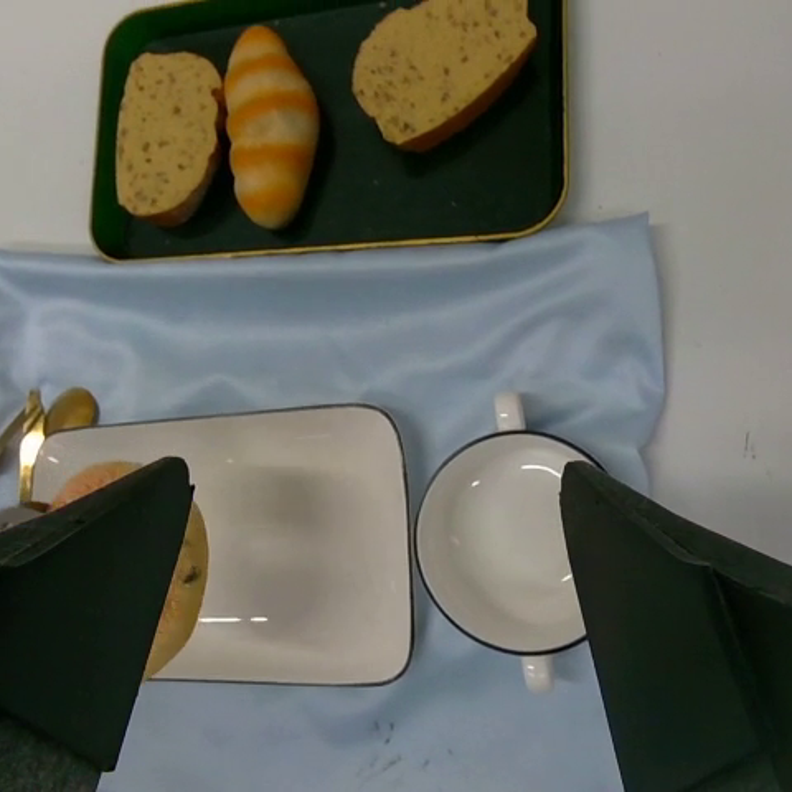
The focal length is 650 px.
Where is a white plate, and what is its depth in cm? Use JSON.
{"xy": [301, 487], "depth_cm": 37.9}
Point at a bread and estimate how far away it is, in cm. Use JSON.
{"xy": [172, 111], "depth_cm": 41.9}
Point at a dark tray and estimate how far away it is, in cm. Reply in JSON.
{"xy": [490, 182], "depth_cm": 38.3}
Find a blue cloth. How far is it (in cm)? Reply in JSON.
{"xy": [550, 314], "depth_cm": 35.2}
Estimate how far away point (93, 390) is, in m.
0.44
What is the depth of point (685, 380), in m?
0.35
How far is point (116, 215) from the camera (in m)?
0.44
